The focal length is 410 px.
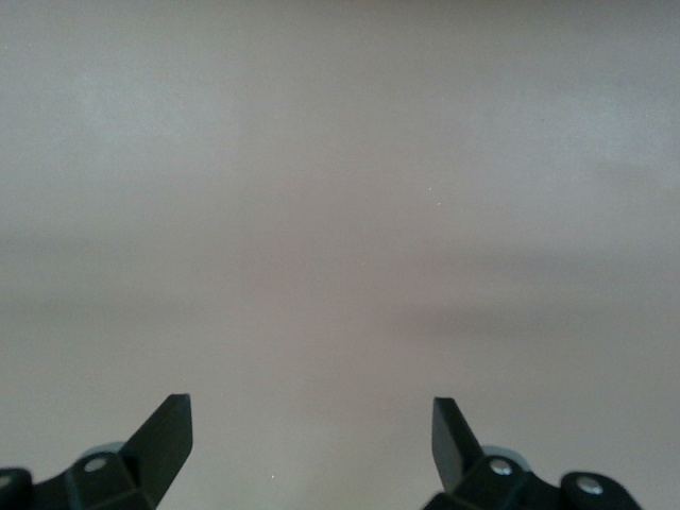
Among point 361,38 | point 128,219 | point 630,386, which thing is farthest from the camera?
point 630,386

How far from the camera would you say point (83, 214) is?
0.537m

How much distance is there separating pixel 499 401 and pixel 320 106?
0.476 metres

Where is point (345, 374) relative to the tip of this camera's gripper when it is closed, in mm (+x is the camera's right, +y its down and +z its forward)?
(15, 108, 420)

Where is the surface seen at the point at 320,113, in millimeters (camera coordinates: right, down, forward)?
(-28, -179, 512)

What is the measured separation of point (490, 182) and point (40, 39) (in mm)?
580

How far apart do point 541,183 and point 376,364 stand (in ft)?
1.078

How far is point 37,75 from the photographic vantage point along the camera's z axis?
50.1 centimetres

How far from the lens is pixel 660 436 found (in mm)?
599

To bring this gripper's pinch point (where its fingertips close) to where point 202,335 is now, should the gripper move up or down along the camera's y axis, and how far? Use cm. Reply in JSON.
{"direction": "down", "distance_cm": 5.0}

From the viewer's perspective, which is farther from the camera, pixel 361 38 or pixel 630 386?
pixel 630 386

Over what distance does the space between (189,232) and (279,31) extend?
0.904 feet

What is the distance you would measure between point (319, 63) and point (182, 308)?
1.210 feet

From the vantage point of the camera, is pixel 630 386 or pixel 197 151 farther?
pixel 630 386

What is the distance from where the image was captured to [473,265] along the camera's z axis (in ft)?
1.809

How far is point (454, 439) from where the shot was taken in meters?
0.119

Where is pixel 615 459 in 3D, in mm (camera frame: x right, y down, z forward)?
(408, 303, 608)

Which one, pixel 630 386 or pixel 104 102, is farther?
pixel 630 386

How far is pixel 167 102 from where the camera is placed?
50.9 centimetres

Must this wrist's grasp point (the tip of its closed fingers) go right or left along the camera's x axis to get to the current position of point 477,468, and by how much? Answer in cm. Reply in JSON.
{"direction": "right", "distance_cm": 4.6}

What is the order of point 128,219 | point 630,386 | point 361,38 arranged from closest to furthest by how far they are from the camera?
point 361,38 < point 128,219 < point 630,386

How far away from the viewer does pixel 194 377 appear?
58.6cm

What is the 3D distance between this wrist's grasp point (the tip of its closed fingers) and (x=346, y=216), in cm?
39.2

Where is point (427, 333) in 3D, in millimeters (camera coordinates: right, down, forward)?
(118, 106, 571)

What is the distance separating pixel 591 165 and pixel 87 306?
699 mm

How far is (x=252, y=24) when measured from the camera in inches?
19.30

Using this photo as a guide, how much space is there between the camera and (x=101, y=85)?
0.503m
